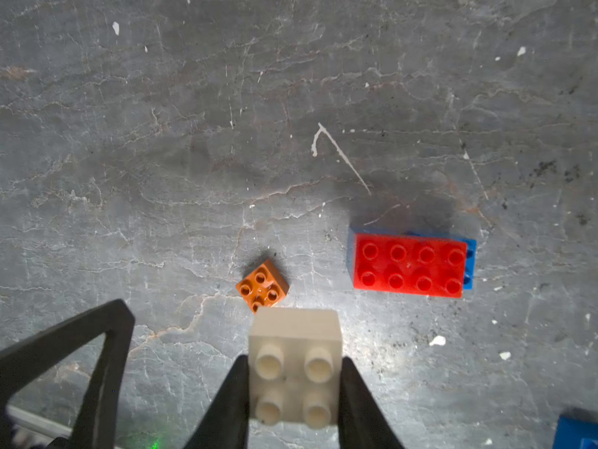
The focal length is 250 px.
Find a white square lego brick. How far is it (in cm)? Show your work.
Position in the image: (295, 337)
Endpoints: (249, 365), (339, 369)
Apparent span = √((339 − 249)² + (369 − 365)²) = 90 px
Actual span ≈ 2.9 cm
Depth = focal length × actual span ÷ apparent span = 250 × 2.9 ÷ 90 = 8.1 cm
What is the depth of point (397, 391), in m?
0.21
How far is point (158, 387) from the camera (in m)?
0.24
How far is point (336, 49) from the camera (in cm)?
19.8
